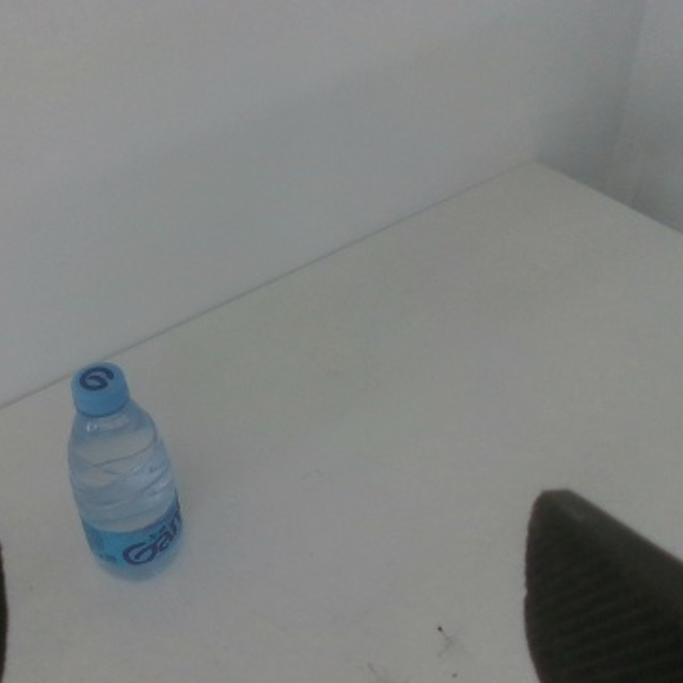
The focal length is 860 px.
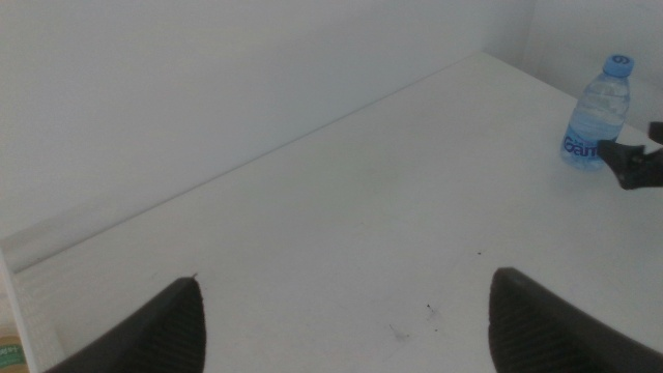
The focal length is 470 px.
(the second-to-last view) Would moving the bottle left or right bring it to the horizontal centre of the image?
right
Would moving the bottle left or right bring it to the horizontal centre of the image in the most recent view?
left
